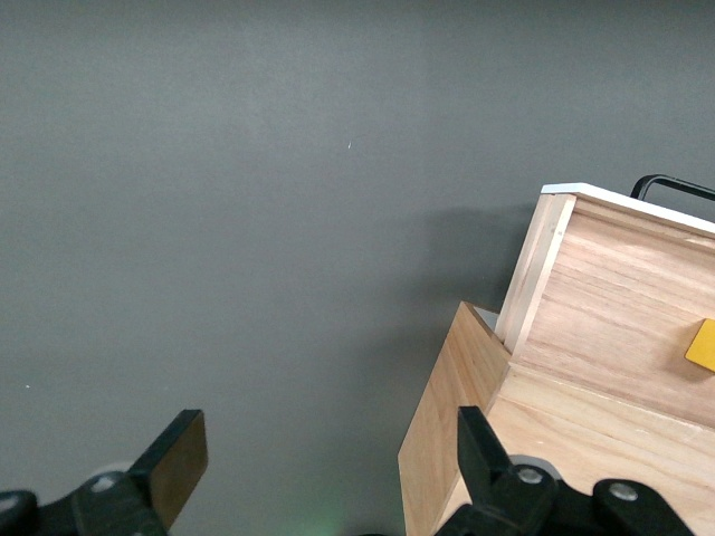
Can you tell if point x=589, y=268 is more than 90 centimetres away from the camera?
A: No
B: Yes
A

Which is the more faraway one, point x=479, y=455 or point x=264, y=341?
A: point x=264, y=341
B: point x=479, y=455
A

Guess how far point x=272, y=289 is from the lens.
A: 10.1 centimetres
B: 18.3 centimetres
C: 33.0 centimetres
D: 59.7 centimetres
D

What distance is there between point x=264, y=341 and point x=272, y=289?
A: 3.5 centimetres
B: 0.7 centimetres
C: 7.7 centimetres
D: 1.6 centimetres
C

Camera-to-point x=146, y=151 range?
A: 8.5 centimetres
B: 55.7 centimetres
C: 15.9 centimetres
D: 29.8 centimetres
B

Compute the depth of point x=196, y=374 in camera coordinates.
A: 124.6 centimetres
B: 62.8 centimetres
B

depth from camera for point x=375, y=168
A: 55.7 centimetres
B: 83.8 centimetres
A

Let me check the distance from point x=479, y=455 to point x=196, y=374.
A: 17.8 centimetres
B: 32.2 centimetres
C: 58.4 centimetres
C

